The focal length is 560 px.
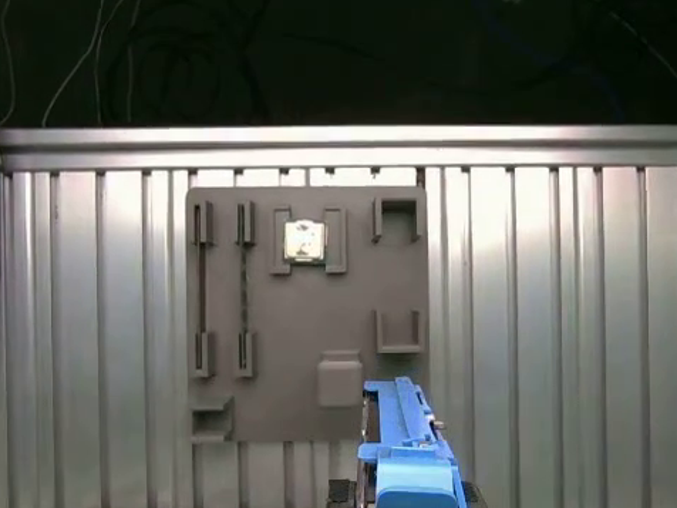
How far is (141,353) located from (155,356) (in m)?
0.013

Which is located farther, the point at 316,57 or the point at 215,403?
the point at 316,57

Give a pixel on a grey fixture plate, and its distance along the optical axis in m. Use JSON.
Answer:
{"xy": [305, 316], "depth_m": 0.483}

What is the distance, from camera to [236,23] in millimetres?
1380

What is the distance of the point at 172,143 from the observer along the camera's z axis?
1.658 feet

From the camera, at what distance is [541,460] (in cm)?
47.8

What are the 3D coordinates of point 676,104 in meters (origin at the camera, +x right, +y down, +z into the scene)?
(0.828, -0.367, 1.343)

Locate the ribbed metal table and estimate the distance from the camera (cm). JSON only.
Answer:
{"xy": [630, 340], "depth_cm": 48.4}

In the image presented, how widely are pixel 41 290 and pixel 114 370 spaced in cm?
9.3

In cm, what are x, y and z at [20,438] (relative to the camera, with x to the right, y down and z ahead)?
(-27.5, 16.1, 49.3)

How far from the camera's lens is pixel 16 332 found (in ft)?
1.635

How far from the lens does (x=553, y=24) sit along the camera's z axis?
1.355 m

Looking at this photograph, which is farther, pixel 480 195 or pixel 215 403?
pixel 480 195

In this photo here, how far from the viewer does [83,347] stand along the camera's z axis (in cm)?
49.6

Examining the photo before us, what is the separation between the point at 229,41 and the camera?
4.525ft

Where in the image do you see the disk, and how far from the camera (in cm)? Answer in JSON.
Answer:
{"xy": [410, 460], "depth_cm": 12.9}

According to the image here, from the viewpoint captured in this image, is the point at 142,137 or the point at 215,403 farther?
the point at 142,137

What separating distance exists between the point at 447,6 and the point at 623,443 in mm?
1167

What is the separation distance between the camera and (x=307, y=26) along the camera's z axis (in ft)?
4.497

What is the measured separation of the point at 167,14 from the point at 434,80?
2.149 feet
